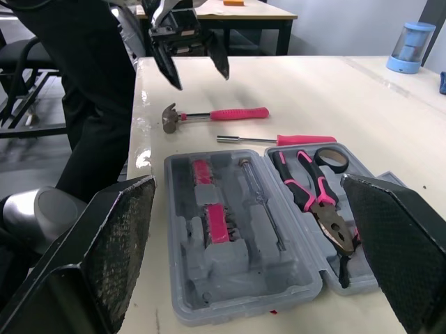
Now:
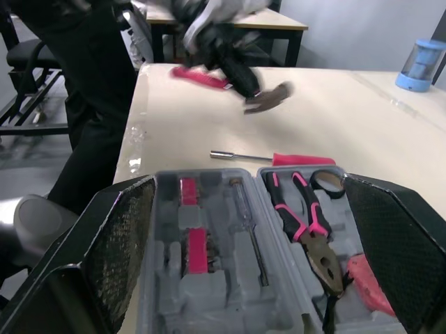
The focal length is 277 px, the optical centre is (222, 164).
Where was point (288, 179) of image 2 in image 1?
[293, 157]
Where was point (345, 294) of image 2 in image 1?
[355, 254]
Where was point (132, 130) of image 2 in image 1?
[138, 120]
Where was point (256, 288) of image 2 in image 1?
[275, 252]
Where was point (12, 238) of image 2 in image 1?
[34, 227]
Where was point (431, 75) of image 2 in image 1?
[420, 57]
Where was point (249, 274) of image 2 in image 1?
[267, 241]
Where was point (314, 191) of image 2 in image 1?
[319, 167]
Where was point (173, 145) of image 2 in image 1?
[180, 132]
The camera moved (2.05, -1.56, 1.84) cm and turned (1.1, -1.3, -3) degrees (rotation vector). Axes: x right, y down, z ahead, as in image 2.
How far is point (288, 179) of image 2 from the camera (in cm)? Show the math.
Same point in image 1: (293, 157)
Lens distortion: small
Without the rotation = (293, 157) rotated by (-1.1, 1.3, 3) degrees = (300, 166)
Shift in y = 166 - 179 = -13 px
Pixels from centre = 166 - 164 = 2 px
Depth = (focal length × move down - pixels from centre × move ahead) / shift = (277 × (-1.56) - 2 × 1.84) / (-13) = (-432.12 - 3.68) / (-13) = -435.8 / (-13) = 33.5 cm
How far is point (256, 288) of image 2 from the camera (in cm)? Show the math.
Same point in image 1: (275, 252)
Lens distortion: small
Without the rotation = (275, 252) rotated by (-1.1, 1.3, 3) degrees = (277, 261)
Shift in y = 261 - 288 = -27 px
Pixels from centre = 261 - 164 = 97 px
Depth = (focal length × move down - pixels from centre × move ahead) / shift = (277 × (-1.56) - 97 × 1.84) / (-27) = (-432.12 - 178.48) / (-27) = -610.6 / (-27) = 22.6 cm
